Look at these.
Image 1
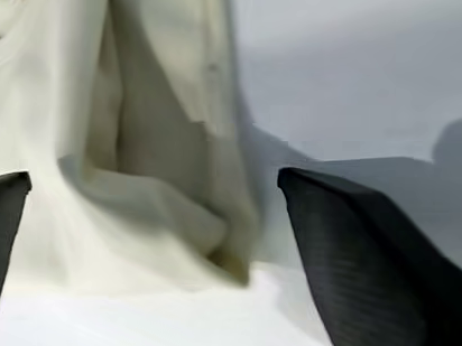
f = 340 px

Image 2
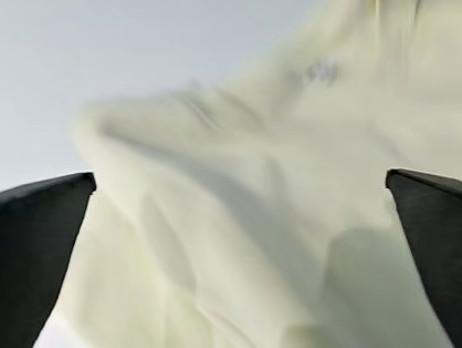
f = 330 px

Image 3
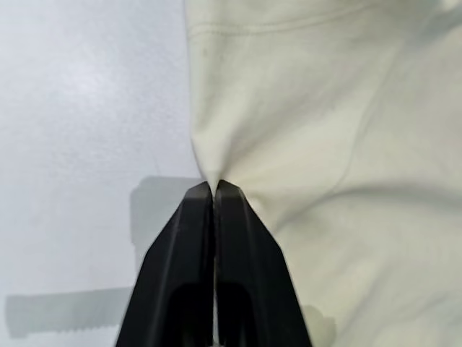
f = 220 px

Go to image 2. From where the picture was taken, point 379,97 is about 8 inches away.
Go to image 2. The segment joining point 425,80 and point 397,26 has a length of 2 inches.
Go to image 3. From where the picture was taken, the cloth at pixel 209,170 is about 4 inches away.
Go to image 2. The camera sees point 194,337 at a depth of 5 inches.
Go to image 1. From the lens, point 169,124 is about 5 inches away.
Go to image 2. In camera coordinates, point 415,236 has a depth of 3 inches.
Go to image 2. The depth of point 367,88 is 8 inches.
